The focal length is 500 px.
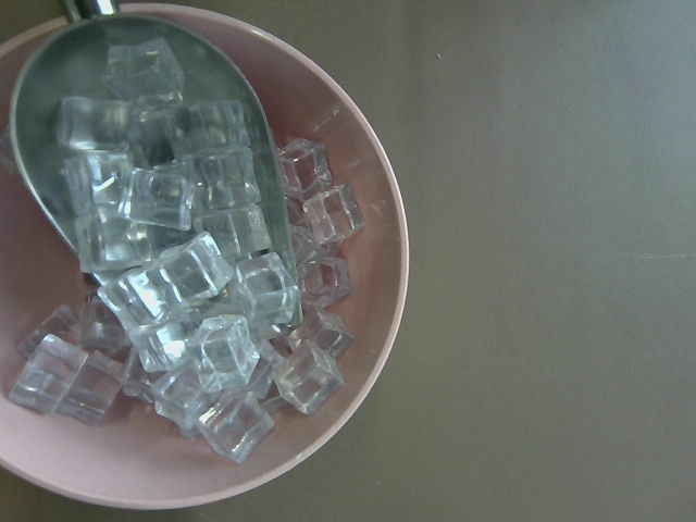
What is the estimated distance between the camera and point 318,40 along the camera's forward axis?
0.303 m

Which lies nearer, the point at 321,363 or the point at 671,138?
the point at 321,363

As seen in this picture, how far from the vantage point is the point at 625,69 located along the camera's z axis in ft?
1.082

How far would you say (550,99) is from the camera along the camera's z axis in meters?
0.323

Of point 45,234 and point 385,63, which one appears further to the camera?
point 385,63

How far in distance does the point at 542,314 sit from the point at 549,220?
6.1cm

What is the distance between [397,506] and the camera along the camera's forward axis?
1.030ft

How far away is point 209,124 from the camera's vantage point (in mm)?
208

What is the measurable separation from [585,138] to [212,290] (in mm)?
258

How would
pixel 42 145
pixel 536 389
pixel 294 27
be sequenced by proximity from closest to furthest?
pixel 42 145 < pixel 294 27 < pixel 536 389

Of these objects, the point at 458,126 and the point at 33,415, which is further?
the point at 458,126

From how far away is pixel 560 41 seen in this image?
0.324 m

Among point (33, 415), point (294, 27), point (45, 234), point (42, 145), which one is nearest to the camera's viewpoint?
point (42, 145)

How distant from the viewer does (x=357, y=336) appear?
0.794ft

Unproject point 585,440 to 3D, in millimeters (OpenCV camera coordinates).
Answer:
(155, 120, 330)

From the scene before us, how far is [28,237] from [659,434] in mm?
400

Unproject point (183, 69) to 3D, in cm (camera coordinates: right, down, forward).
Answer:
(-6.7, -7.7, 20.2)

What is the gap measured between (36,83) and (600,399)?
35.4 centimetres

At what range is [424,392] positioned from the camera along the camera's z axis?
0.315m

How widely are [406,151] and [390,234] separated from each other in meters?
0.107

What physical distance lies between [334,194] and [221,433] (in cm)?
12.4

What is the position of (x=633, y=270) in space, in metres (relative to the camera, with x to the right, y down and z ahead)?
(0.188, 0.007, 0.333)

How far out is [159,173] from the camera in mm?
205
